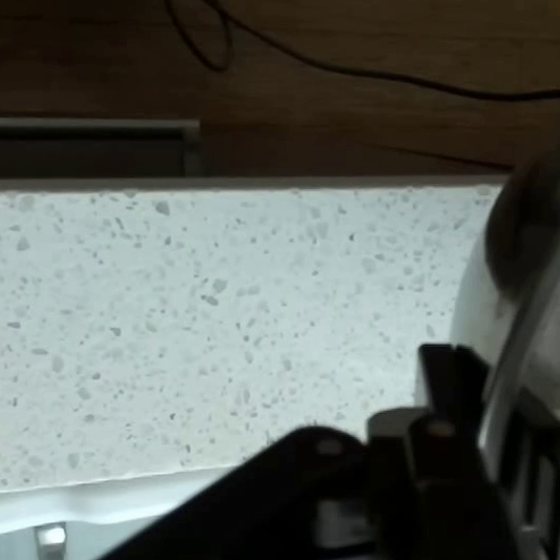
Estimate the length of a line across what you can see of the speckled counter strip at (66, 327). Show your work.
Actual span ~ 9.6 cm
Edges: (64, 193), (70, 482)
Span in pixels = sqrt((70 - 64)**2 + (482 - 193)**2) = 289 px
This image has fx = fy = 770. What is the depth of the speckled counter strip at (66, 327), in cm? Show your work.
Distance = focal length * actual span / span in pixels = 770 * 9.6 / 289 = 25.6 cm
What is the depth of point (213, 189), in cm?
24.8
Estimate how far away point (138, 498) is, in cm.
29.1
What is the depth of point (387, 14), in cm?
113.1
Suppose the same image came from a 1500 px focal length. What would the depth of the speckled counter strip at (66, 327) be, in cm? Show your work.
Distance = focal length * actual span / span in pixels = 1500 * 9.6 / 289 = 49.8 cm
